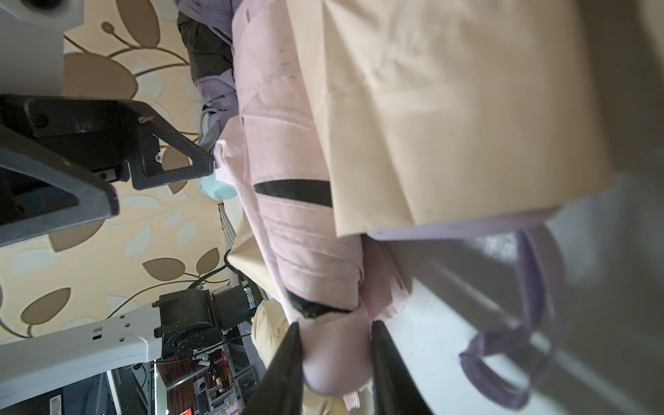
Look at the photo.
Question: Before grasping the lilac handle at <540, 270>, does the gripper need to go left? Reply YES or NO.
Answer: NO

